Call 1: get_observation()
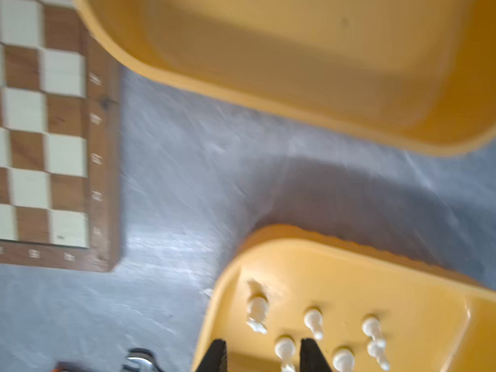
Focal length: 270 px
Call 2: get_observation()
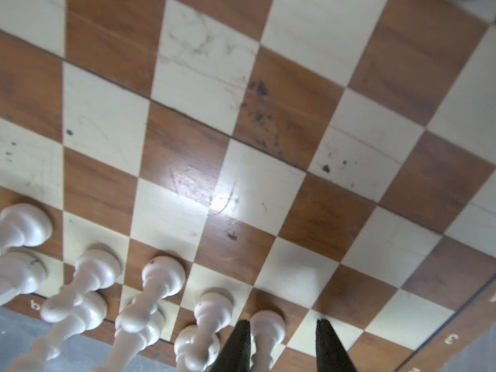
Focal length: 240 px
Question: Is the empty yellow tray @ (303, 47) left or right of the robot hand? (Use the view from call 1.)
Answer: Right

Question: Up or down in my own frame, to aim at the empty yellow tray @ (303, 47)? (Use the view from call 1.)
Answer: Up

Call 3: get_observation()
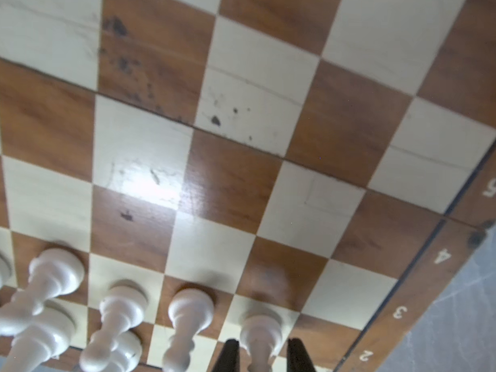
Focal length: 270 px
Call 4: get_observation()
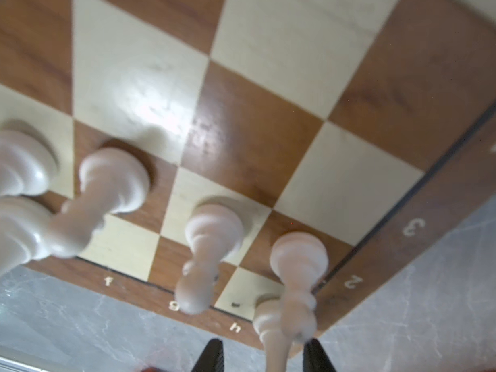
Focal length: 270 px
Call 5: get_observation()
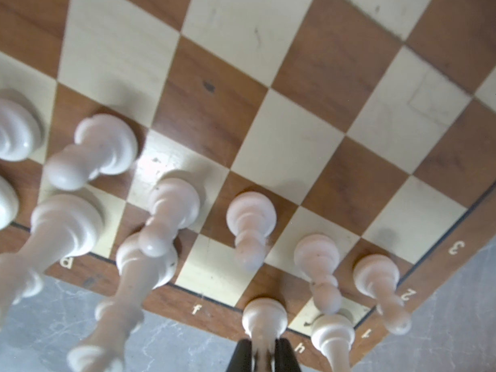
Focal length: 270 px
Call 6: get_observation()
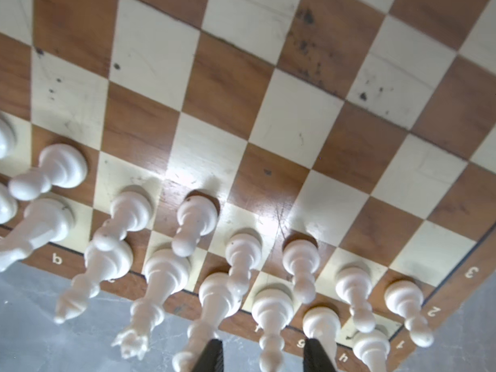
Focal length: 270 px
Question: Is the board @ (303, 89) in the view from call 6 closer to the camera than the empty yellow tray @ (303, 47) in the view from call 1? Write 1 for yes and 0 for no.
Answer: 1

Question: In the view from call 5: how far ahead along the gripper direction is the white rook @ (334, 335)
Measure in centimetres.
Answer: About 1.2 centimetres

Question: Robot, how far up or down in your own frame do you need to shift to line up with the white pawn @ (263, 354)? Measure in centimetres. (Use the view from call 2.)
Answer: 0.3 centimetres down

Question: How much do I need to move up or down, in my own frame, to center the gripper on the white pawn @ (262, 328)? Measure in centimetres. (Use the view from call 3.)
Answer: 0.3 centimetres up

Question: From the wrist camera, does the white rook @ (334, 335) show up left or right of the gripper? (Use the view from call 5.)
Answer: Right

